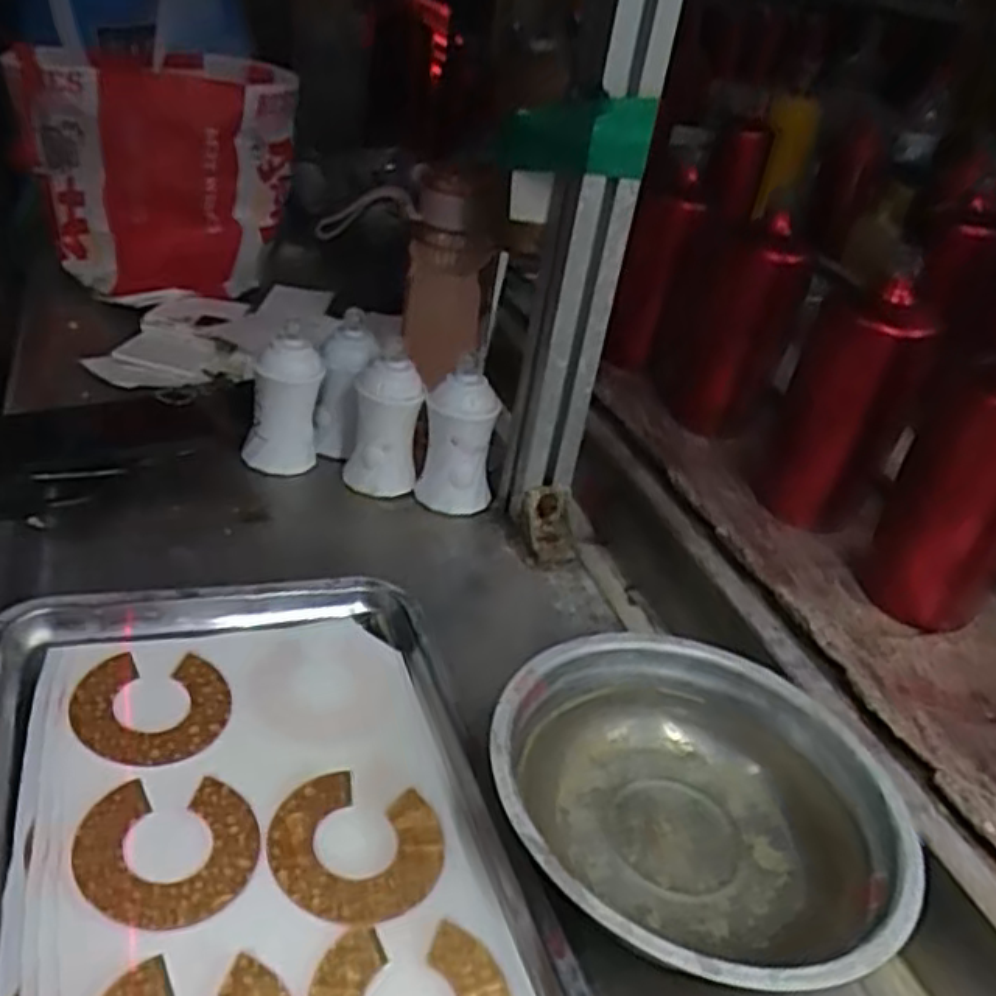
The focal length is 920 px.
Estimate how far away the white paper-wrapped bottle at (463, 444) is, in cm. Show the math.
Edge pixels: (471, 353), (455, 516)
Real span ≈ 12.5 cm
Apparent span = √((471 − 455)² + (516 − 353)²) = 164 px
Depth = focal length × real span ÷ apparent span = 920 × 12.5 ÷ 164 = 70.1 cm
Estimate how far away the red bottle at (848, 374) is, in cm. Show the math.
Edge pixels: (914, 253), (789, 524)
Real span ≈ 22.0 cm
Apparent span = √((914 − 789)² + (524 − 253)²) = 298 px
Depth = focal length × real span ÷ apparent span = 920 × 22.0 ÷ 298 = 67.9 cm
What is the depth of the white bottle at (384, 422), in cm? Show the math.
Edge pixels: (395, 344), (376, 499)
Real span ≈ 12.2 cm
Apparent span = √((395 − 376)² + (499 − 344)²) = 156 px
Depth = focal length × real span ÷ apparent span = 920 × 12.2 ÷ 156 = 71.9 cm
